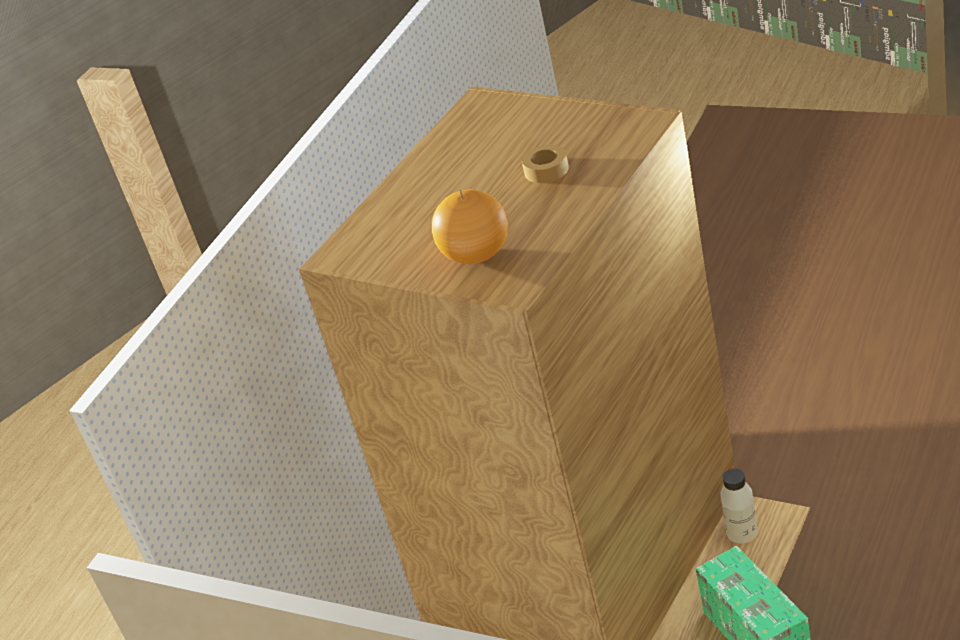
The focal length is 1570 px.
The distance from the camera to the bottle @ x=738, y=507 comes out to 2.14 m.
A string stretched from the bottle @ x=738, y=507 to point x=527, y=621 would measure 0.34 m.
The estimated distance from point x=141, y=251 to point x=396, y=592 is 1.86 m.
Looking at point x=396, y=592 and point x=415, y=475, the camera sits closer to point x=415, y=475.
